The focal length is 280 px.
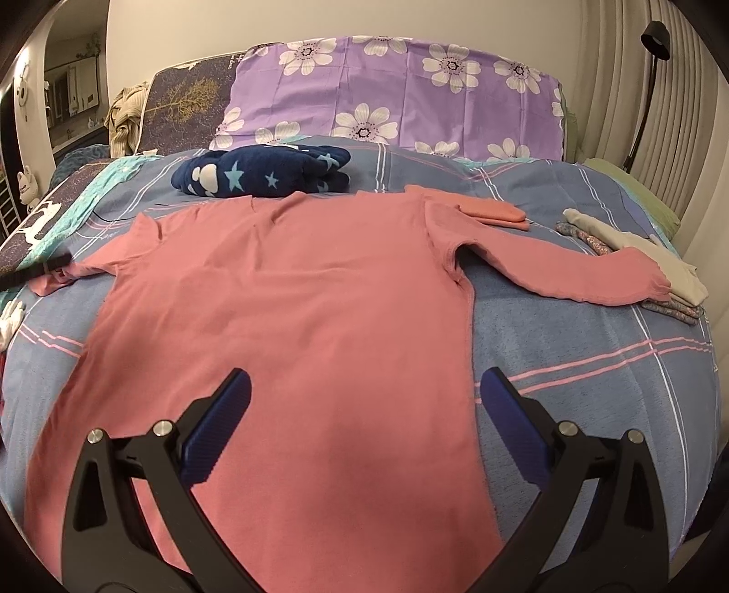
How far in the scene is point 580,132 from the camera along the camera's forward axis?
94.9cm

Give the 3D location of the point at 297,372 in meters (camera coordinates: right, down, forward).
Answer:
(-0.050, 0.062, 0.196)

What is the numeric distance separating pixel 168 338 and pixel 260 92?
1134 mm

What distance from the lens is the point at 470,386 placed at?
19.1 cm

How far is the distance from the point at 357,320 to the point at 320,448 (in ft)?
0.362

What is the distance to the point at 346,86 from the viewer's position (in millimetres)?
884

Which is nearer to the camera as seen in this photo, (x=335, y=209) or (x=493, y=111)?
(x=335, y=209)

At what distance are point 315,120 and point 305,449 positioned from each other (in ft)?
3.524

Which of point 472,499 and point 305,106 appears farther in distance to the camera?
point 305,106

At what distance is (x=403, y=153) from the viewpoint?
2.296ft

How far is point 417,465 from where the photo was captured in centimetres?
14.9

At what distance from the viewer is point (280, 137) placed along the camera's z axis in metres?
0.919

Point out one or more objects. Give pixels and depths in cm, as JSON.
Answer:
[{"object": "purple flowered pillow", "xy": [401, 91], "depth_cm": 88.8}, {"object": "blue plaid bed cover", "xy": [570, 347], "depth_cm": 20.9}, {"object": "pink long-sleeved shirt", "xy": [292, 297], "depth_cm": 25.2}]

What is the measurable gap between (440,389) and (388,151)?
0.662 metres

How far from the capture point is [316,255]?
0.986 feet

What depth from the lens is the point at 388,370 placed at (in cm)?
20.1

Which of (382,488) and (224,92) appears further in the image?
(224,92)

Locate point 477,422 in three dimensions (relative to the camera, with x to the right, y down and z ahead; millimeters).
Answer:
(80, 95, 171)
